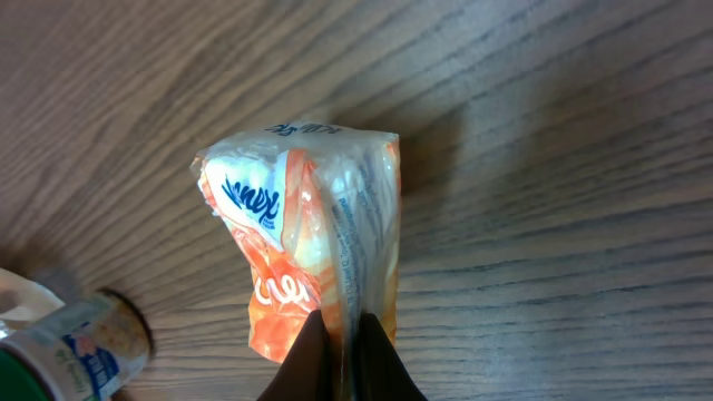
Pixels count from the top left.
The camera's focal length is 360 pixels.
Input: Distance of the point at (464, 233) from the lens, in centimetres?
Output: 14.3 centimetres
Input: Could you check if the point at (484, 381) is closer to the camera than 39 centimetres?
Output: yes
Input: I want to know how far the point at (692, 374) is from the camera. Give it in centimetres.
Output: 12.6 centimetres
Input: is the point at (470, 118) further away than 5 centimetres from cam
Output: yes
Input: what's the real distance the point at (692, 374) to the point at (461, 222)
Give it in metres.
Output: 0.094 metres
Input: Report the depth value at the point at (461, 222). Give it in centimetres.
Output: 14.2 centimetres
